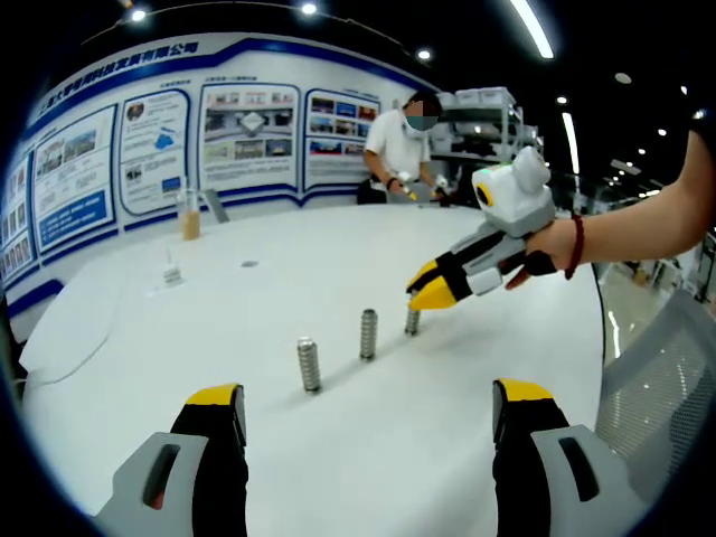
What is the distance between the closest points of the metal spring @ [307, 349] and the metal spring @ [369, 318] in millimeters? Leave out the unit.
56
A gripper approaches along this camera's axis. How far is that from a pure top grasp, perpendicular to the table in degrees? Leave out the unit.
67
